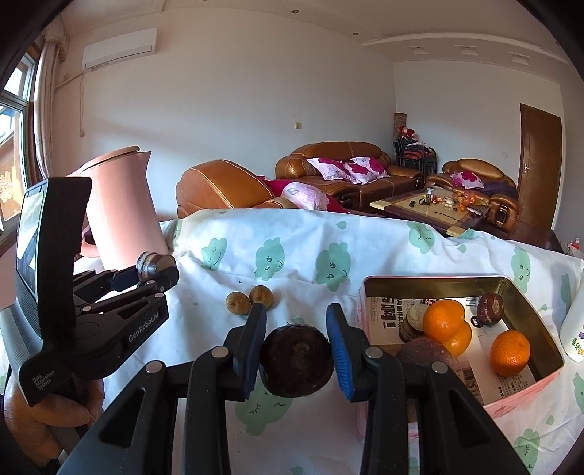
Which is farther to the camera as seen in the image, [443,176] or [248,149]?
[443,176]

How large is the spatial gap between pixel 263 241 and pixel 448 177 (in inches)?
142.63

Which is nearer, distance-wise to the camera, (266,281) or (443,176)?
(266,281)

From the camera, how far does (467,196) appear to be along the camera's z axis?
1.579 m

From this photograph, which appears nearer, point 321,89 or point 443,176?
point 321,89

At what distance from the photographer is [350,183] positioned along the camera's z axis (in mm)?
2189

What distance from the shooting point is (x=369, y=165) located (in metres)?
2.713

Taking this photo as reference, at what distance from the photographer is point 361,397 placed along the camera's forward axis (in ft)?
0.205

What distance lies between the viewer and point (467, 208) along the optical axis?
1.451 m

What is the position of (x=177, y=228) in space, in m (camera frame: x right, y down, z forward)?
(-0.224, -0.044, 0.386)

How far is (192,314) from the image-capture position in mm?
234

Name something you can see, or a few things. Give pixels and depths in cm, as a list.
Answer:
- dark brown round fruit [296, 360]: 9.4 cm
- tin box [434, 281]: 20.4 cm

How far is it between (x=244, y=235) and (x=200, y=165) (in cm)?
120.4

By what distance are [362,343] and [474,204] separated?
2.183 m

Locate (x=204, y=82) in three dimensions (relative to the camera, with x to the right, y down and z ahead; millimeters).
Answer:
(-945, -1772, 1702)

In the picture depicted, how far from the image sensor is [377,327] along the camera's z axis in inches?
8.02

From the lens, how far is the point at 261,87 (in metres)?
2.088

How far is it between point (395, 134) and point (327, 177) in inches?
105.04
